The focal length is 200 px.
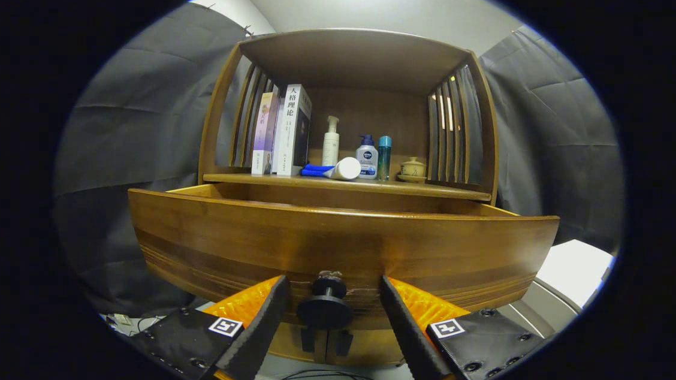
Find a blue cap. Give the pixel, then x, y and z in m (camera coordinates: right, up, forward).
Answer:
(317, 170), at (-0.049, 0.053, 0.464)

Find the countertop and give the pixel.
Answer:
[462, 189]

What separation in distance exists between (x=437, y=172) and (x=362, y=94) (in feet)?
1.272

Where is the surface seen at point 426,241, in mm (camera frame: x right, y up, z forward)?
(64, -41, 126)

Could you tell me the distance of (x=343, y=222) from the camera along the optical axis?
0.128m

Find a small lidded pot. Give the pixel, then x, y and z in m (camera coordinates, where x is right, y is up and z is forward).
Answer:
(413, 169), at (0.210, 0.068, 0.517)

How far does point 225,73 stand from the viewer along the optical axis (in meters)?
0.283

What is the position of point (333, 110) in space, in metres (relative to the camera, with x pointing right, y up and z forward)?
(-0.016, 0.308, 0.614)

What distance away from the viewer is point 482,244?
0.408 feet

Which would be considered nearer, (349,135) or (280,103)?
(280,103)

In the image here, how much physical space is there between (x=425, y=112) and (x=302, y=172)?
0.485m

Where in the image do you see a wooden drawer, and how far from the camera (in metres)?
(342,242), 0.129 metres

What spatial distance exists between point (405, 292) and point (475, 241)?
0.075 metres

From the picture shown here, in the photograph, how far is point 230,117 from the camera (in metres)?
0.774

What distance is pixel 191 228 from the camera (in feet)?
0.443

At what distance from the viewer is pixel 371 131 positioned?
0.611 m

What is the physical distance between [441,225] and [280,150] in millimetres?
383

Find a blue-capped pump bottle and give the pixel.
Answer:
[367,156]

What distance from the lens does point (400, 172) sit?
0.609m

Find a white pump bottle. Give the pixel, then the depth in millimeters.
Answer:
[331,141], 520 millimeters

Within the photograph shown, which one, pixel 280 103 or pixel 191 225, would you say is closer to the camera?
pixel 191 225

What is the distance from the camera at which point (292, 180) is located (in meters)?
0.292

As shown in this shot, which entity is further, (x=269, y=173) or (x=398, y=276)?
(x=269, y=173)
